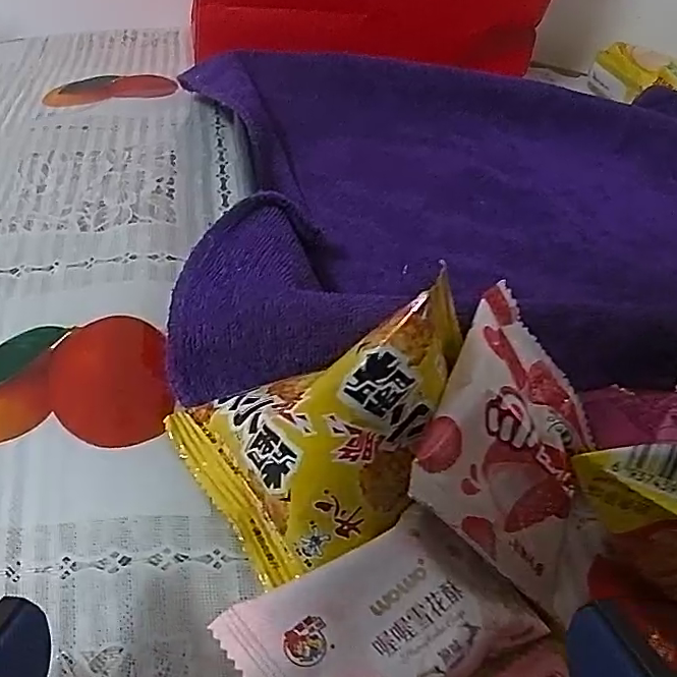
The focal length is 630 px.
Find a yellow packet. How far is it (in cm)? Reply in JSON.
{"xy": [306, 459], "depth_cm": 14.9}
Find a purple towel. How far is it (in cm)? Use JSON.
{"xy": [623, 225], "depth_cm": 29.3}
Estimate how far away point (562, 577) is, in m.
0.166
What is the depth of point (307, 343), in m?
0.176
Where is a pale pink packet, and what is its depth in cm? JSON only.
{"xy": [351, 653], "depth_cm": 13.5}
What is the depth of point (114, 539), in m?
0.161
